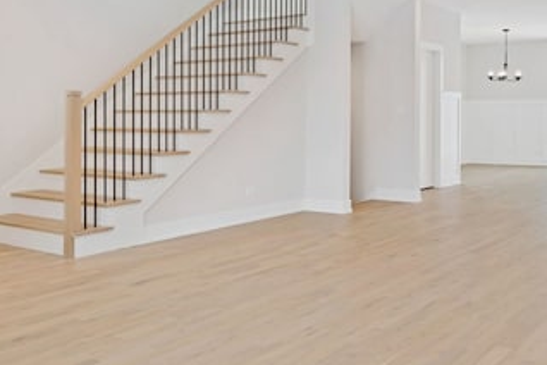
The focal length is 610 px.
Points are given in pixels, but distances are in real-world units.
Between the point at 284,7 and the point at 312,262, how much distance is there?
165 inches

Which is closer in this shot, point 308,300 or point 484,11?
point 308,300

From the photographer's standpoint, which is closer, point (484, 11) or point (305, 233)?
point (305, 233)

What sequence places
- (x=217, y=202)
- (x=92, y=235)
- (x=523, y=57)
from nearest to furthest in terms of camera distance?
1. (x=92, y=235)
2. (x=217, y=202)
3. (x=523, y=57)

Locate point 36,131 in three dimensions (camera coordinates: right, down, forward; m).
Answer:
(-2.25, -0.52, 6.42)

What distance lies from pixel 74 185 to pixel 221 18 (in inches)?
141

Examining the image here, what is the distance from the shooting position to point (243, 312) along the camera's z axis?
3.65m

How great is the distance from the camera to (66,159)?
5292mm

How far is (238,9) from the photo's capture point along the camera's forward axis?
783cm

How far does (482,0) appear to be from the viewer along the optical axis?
8352 millimetres

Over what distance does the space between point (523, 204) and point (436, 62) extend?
247 cm

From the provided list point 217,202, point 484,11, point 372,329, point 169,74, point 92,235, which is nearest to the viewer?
point 372,329

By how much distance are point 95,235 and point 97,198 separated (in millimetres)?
383

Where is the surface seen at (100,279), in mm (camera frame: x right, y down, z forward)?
(-1131, 635, 4499)

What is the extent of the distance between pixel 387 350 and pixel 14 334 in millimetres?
1893

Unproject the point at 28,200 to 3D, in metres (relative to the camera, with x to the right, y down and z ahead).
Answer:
(-2.15, 0.13, 6.02)

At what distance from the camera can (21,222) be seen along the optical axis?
569cm

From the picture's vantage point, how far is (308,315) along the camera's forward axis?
11.6 feet

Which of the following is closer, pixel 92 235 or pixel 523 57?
pixel 92 235

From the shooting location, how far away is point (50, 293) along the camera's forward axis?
4211 mm

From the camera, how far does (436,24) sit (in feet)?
28.4

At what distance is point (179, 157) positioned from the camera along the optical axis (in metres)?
5.88

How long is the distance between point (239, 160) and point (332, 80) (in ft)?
4.75
